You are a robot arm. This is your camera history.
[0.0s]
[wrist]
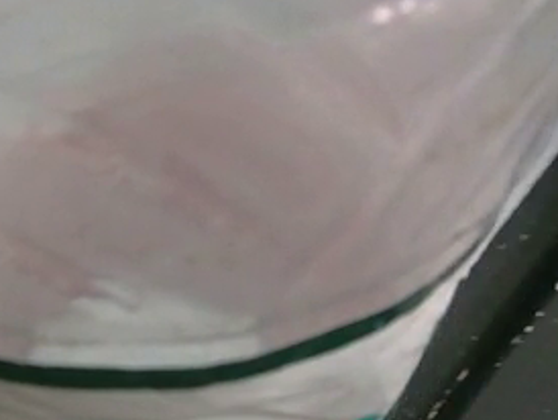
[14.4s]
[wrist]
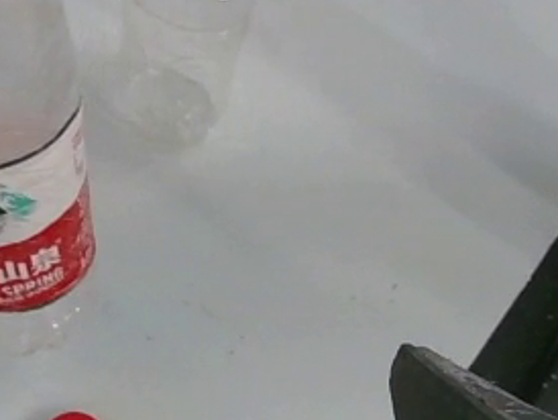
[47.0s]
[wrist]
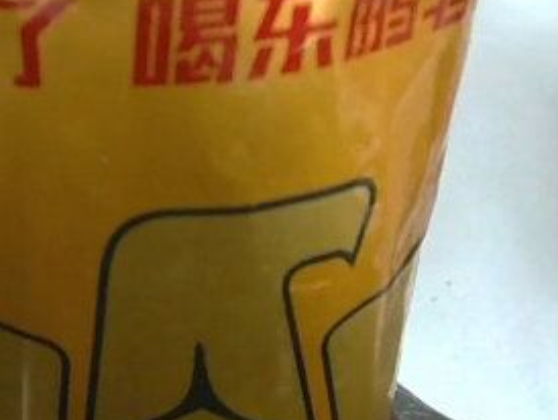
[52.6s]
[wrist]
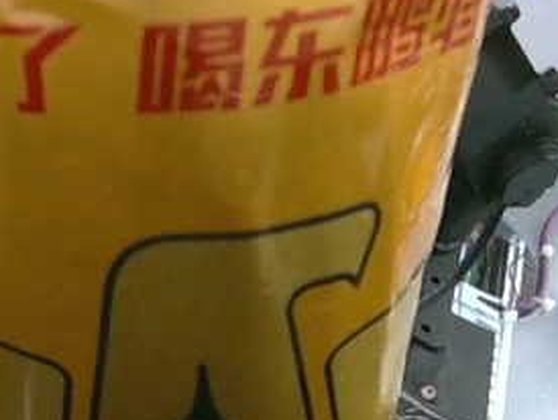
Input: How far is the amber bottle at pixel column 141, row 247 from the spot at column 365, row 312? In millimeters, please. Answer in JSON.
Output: {"estimate_mm": 24}
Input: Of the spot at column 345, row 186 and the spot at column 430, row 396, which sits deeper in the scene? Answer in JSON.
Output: {"estimate": "spot at column 430, row 396"}
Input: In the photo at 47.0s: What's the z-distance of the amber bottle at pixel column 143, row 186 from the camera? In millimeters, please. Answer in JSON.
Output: {"estimate_mm": 62}
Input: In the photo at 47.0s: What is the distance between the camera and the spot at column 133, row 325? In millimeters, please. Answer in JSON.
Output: {"estimate_mm": 67}
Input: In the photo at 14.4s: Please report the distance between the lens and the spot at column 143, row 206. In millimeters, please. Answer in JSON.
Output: {"estimate_mm": 435}
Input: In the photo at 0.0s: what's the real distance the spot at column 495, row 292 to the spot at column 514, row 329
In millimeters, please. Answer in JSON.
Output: {"estimate_mm": 18}
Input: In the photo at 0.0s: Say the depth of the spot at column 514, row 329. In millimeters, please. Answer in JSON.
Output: {"estimate_mm": 366}
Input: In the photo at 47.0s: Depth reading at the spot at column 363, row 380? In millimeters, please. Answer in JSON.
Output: {"estimate_mm": 81}
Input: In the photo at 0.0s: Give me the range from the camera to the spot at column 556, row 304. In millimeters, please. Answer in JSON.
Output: {"estimate_mm": 369}
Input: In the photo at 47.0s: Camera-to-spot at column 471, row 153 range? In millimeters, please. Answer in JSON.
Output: {"estimate_mm": 390}
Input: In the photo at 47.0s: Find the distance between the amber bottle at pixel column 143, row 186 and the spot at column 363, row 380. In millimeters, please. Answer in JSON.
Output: {"estimate_mm": 33}
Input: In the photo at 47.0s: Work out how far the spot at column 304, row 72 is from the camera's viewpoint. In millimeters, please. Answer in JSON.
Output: {"estimate_mm": 61}
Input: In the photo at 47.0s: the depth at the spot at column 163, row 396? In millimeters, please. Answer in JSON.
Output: {"estimate_mm": 71}
